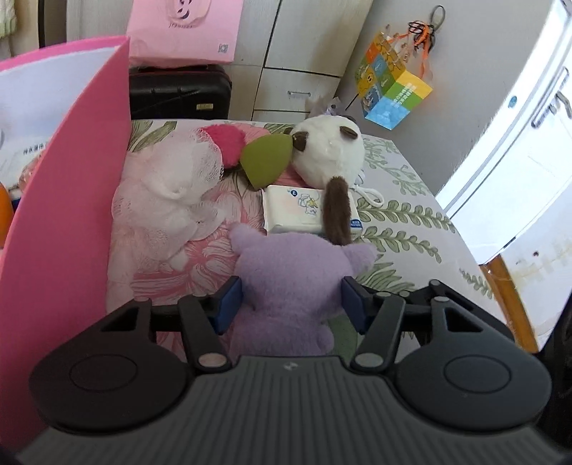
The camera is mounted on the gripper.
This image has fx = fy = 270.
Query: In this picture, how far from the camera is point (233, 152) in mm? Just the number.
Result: 213
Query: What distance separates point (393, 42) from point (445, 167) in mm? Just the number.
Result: 394
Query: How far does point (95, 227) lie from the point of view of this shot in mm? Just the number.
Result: 134
